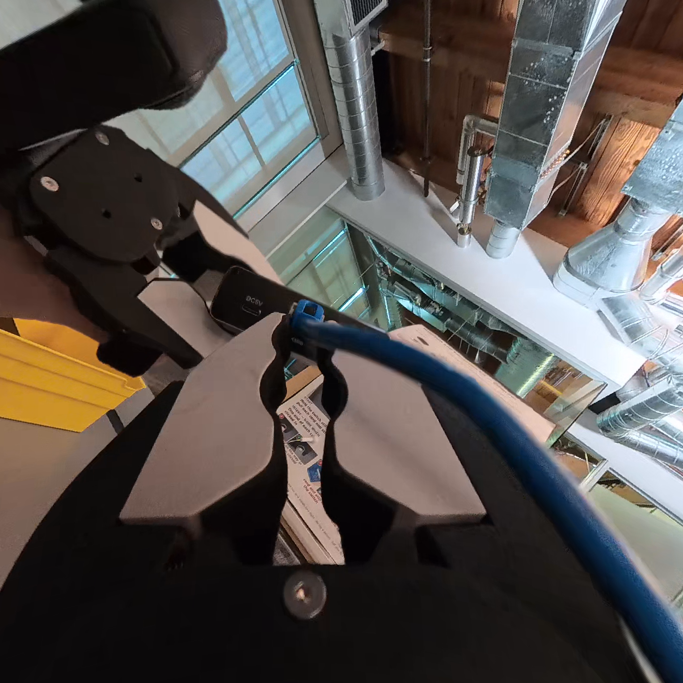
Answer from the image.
Query: Tell me the distance from the viewpoint to the point at column 180, row 233. Measure in meters. Just the number.
Result: 0.19
Query: Tell me the distance from the viewpoint to the point at column 583, row 52. Measure in meters. Just the number.
Result: 1.61
Query: Tell me the distance from the viewpoint to the point at column 174, row 256. Measure in meters. Just the number.
Result: 0.20
Query: Tell me the distance from the viewpoint to the point at column 405, row 389. Measure in meters. Just the number.
Result: 0.10
Query: Tell me the distance from the viewpoint to the point at column 523, row 219. Measure in meters. Just the number.
Result: 2.54
Query: Tell me the distance from the viewpoint to the point at column 661, row 50. Measure in meters. Just the number.
Result: 2.02
Query: please estimate depth for the point at column 208, row 111
Measure in meters. Just the number.
Result: 2.75
Query: Estimate the distance that separates the point at column 583, row 52 and the point at column 405, row 389. Measure in meters. Just the number.
Result: 2.17
